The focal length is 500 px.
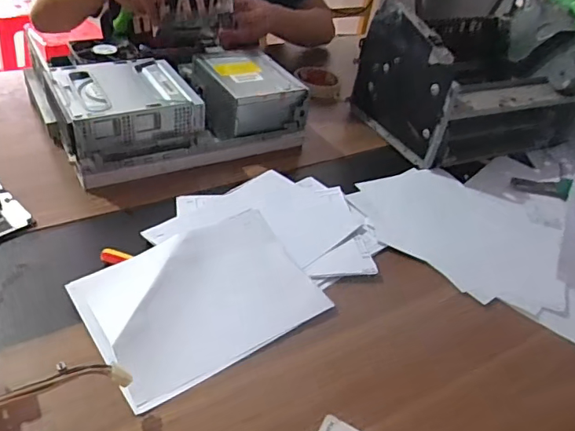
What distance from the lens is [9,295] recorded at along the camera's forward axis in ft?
1.504

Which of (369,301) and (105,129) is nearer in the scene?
(369,301)

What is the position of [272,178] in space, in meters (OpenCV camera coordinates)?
(-0.021, -0.049, 0.664)

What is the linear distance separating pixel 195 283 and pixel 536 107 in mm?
673

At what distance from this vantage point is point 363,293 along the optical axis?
52.6 cm

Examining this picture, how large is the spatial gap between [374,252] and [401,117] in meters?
0.305

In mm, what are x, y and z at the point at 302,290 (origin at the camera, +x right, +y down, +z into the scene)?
(14, 76, 503)

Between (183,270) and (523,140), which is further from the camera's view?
(523,140)

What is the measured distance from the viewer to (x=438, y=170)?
74.2cm

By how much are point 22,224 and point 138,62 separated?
302 millimetres

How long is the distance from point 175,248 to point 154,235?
54mm

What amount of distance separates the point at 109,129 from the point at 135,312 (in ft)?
0.833

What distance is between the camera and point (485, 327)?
1.677 feet

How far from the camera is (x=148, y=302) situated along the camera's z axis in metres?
0.447

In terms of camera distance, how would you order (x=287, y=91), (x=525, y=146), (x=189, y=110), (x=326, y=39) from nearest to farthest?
(x=189, y=110) → (x=287, y=91) → (x=525, y=146) → (x=326, y=39)

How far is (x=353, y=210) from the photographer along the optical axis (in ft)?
2.052

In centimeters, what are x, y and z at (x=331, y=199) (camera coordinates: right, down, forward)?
(5.5, -2.0, 64.0)

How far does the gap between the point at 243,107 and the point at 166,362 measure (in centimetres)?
37.9

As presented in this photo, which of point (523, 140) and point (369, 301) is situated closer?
point (369, 301)

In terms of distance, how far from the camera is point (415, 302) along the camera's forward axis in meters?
0.529

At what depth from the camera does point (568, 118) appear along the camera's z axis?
2.871 ft

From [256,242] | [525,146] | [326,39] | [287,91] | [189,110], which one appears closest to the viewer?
[256,242]

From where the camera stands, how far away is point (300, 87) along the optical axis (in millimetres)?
715
